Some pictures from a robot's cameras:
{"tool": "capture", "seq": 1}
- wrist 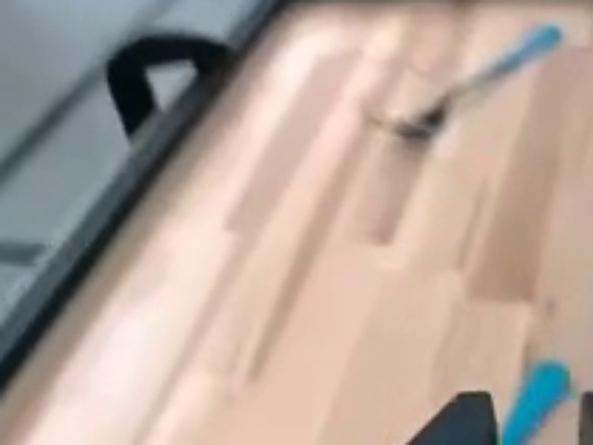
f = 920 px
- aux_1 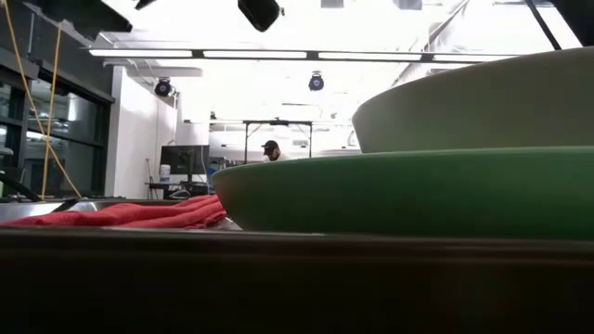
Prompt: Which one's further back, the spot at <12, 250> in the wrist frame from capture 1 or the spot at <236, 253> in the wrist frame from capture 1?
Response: The spot at <12, 250> in the wrist frame from capture 1

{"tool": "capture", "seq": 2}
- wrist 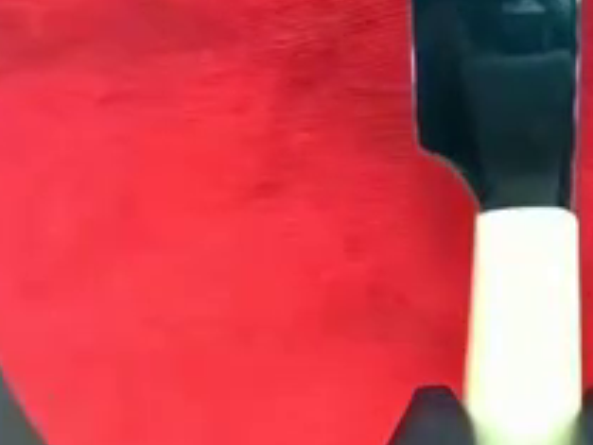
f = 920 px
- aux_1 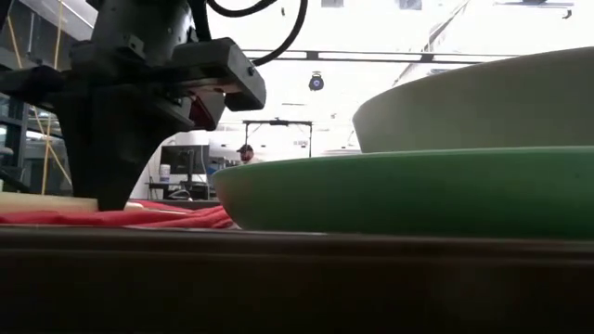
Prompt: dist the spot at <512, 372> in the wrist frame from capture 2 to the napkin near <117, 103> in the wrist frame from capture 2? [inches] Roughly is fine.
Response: Roughly 2 inches

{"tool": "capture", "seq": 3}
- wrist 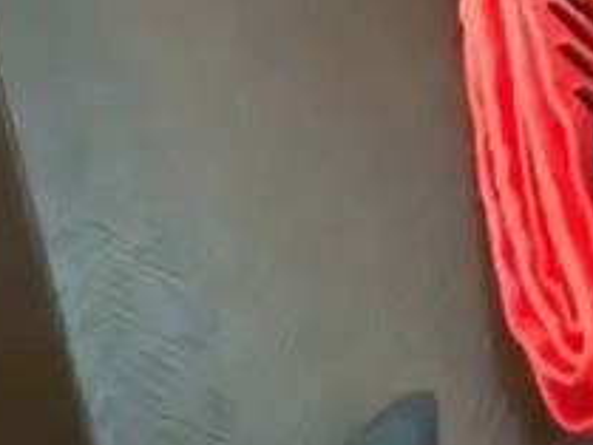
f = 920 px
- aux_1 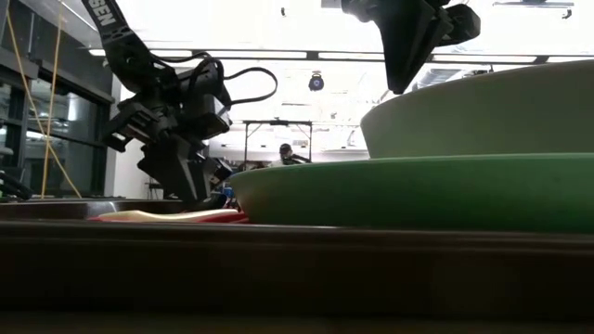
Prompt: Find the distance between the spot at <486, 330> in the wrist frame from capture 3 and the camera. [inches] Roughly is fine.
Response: Roughly 5 inches

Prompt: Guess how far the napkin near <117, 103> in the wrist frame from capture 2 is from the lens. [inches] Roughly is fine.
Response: Roughly 4 inches

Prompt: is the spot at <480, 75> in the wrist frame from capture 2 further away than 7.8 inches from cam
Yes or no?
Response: No

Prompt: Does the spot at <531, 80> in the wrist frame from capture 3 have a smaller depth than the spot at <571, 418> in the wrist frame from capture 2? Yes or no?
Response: No

